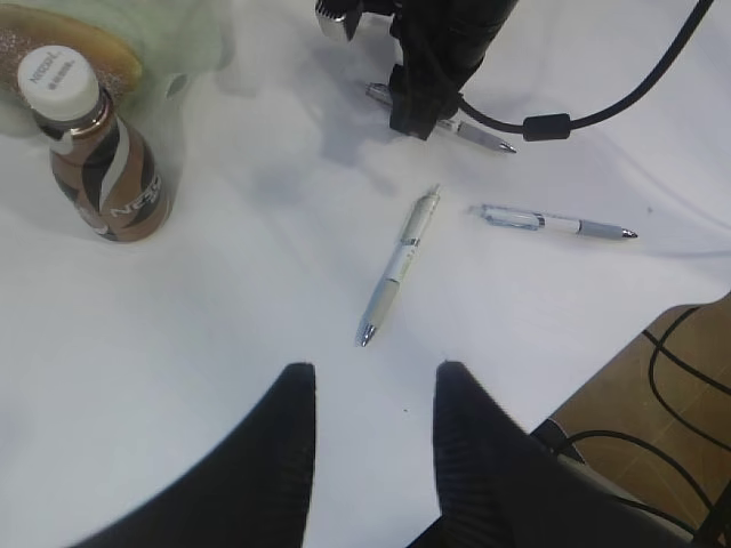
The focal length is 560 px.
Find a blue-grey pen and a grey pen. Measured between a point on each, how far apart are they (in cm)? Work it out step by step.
Blue-grey pen: at (498, 216), depth ≈ 46.6 cm
Grey pen: at (425, 206), depth ≈ 45.2 cm
Difference in the image plane ≈ 6.3 cm
Depth difference = 46.6 − 45.2 = 1.4 cm
Total distance = √(difference in the image plane² + depth difference²) = √(6.3² + 1.4²) = 6.5 cm
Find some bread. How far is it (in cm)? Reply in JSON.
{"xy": [29, 29], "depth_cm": 37.6}
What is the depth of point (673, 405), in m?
1.20
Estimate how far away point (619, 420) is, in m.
1.17
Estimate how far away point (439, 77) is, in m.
0.36
